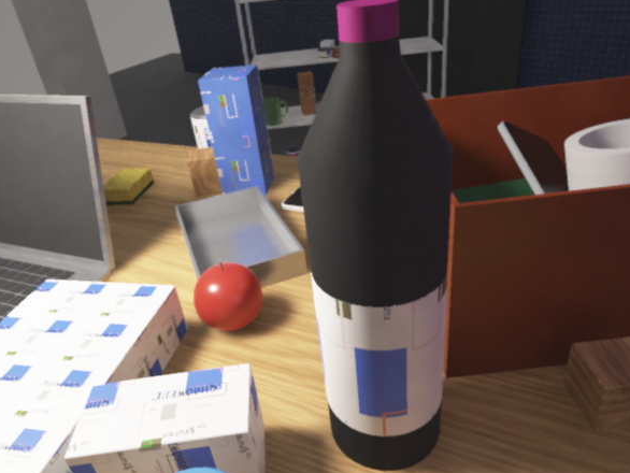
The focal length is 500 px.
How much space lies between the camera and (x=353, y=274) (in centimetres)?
27.9

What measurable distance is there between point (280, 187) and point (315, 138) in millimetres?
550

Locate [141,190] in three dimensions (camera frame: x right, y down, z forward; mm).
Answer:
(-292, -77, 834)

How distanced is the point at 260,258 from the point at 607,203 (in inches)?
15.45

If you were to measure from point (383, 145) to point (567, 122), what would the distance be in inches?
17.52

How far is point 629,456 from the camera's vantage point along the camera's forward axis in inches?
14.03

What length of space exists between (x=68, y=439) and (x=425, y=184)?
0.997 feet

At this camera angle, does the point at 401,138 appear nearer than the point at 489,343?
Yes

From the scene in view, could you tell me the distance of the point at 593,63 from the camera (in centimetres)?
249.7

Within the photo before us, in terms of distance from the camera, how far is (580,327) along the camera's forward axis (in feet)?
1.35

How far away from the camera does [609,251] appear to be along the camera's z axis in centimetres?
37.5

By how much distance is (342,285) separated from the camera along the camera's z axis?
287mm

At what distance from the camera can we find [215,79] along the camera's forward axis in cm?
70.0

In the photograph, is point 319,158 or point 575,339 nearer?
point 319,158

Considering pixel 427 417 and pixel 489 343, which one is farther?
pixel 489 343

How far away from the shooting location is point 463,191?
579mm

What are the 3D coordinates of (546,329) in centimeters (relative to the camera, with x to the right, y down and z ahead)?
(19.3, 7.7, 41.2)
